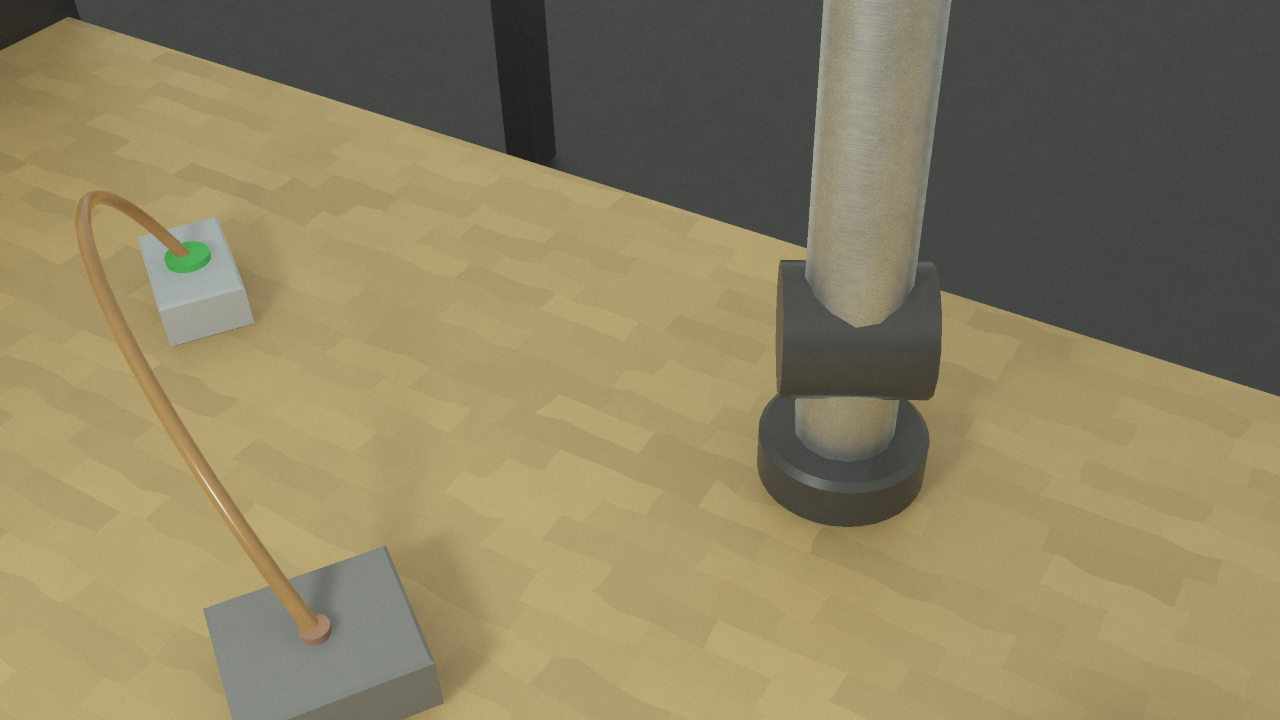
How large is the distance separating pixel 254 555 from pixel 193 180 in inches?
19.18

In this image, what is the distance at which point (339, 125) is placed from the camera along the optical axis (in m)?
1.077

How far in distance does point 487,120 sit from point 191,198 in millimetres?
1613

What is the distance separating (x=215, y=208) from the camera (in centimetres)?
98.7

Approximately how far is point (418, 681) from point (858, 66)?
1.157 ft

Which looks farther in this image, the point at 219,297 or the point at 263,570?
the point at 219,297

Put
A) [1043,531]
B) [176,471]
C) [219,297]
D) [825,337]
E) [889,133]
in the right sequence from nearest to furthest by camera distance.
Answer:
[889,133] < [825,337] < [1043,531] < [176,471] < [219,297]

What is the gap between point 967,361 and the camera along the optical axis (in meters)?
0.832

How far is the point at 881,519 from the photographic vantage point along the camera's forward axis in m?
0.724

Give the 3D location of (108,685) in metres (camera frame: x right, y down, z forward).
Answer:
(-0.269, 0.165, 0.659)

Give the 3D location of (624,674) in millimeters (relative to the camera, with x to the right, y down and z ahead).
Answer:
(-8, 159, 657)

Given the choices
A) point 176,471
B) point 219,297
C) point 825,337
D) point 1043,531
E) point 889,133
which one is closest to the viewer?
point 889,133

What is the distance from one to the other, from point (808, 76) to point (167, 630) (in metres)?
2.200

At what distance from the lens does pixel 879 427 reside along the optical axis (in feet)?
2.320

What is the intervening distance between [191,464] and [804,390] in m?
0.307

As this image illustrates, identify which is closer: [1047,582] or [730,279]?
[1047,582]

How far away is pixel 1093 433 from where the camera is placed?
0.780 m

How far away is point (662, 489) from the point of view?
0.754 metres

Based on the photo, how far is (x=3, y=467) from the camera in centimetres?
78.1

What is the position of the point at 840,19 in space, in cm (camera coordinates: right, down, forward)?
(8.8, -14.9, 56.9)

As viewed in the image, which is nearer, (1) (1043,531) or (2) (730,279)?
(1) (1043,531)

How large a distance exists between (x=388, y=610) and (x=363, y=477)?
13.9 centimetres

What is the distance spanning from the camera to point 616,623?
0.681 metres
